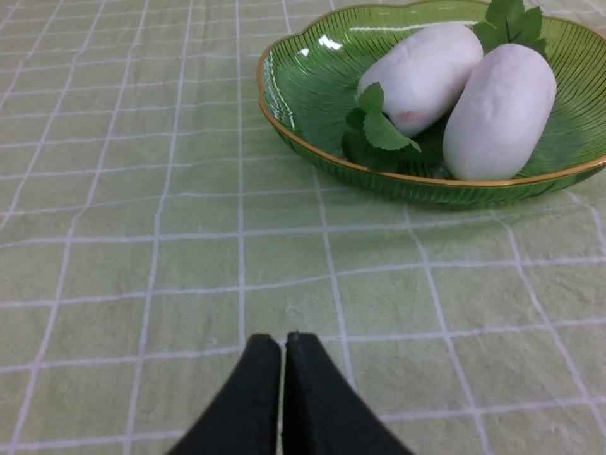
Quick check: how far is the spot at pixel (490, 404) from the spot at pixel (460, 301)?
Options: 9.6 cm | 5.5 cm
5.5 cm

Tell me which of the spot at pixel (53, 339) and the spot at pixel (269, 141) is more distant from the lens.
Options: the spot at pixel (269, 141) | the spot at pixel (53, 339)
the spot at pixel (269, 141)

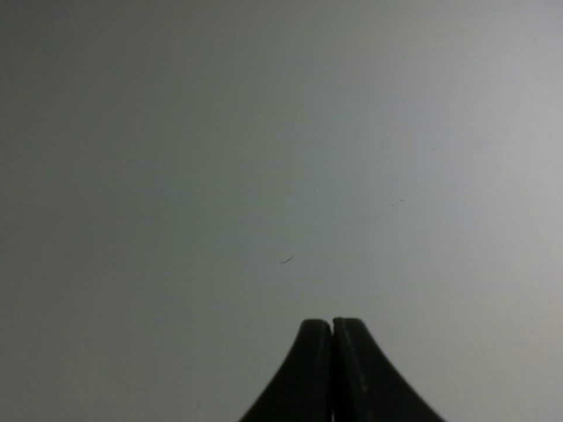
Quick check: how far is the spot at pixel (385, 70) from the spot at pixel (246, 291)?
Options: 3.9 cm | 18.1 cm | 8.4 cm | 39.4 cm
39.4 cm

